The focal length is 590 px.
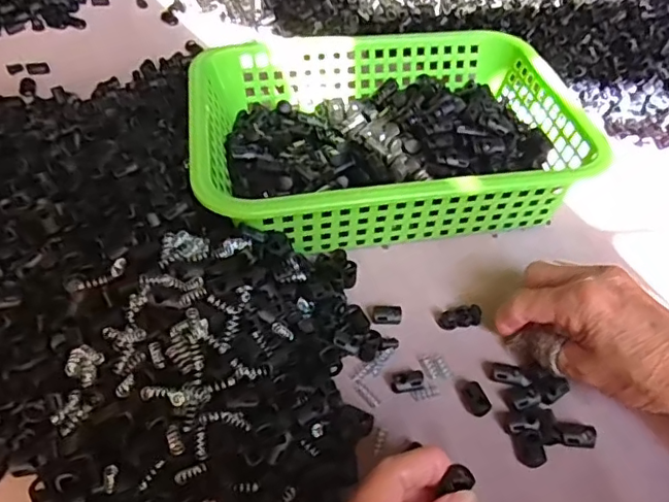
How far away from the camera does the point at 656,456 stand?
33.3 centimetres

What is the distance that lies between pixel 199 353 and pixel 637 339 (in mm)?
236

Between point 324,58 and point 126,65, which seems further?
point 126,65

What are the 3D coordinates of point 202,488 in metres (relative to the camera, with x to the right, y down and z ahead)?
(-0.068, 0.123, 0.314)

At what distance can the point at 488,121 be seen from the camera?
0.49 meters

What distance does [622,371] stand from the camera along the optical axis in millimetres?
305

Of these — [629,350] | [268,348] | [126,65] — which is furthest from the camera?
[126,65]

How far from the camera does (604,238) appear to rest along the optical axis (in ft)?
1.52

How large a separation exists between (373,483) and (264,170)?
0.25 m

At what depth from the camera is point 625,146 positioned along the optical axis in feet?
1.85

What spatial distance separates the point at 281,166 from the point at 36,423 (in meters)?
0.22

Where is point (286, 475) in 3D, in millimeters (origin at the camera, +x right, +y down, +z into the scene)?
(-25, 119, 316)

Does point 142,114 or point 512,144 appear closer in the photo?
point 512,144

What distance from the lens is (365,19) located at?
2.292ft

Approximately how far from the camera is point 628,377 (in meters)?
0.30

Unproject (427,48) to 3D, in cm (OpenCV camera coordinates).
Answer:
(8.6, -18.7, 53.9)

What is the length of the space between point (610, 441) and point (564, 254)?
0.523ft

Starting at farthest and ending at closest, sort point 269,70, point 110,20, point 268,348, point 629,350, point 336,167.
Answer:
point 110,20, point 269,70, point 336,167, point 268,348, point 629,350

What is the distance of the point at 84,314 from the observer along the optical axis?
35.9 cm

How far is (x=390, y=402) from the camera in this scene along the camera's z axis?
1.175 feet

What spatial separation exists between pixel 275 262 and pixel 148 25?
46.6 centimetres

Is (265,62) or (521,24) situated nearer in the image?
(265,62)

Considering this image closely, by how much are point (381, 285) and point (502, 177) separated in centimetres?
11.5
